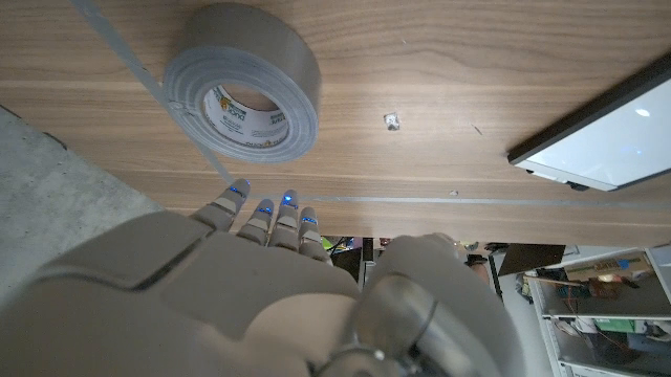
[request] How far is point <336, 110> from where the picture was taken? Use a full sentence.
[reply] The distance between the camera and point <336, 110> comes out to 291mm.
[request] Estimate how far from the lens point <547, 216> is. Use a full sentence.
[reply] As far as I can tell, point <547, 216> is 548mm from the camera.
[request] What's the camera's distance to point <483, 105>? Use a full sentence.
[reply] From the lens, point <483, 105> is about 269mm away.
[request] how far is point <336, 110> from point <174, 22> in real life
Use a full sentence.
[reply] The segment joining point <174, 22> and point <336, 110> has a length of 174mm.
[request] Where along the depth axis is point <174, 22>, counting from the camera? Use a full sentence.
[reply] Measured from the camera, point <174, 22> is 209mm away.
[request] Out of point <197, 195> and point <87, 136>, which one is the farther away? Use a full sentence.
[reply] Of the two, point <197, 195> and point <87, 136>, the farther is point <197, 195>.
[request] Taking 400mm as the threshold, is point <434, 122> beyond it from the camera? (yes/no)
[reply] no
